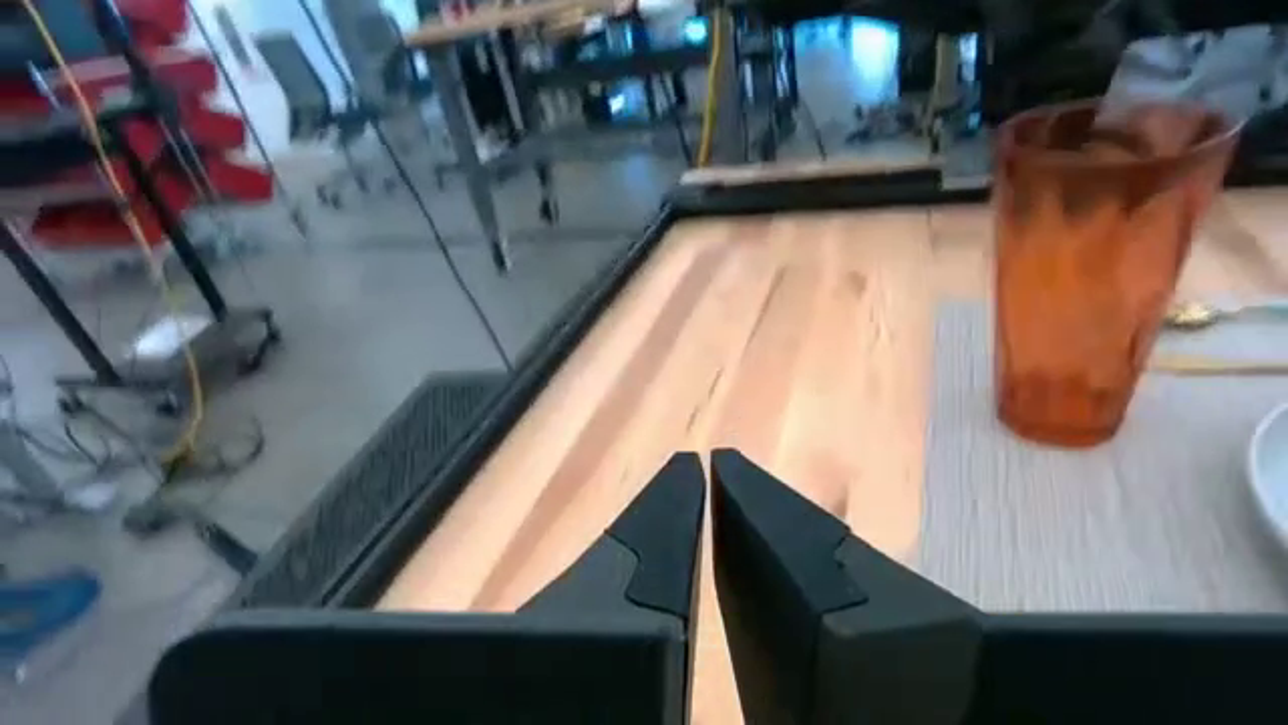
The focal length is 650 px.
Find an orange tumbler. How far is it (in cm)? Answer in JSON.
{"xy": [1107, 184], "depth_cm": 26.5}
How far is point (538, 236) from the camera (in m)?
3.267
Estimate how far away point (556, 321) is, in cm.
56.9
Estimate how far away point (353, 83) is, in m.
3.899
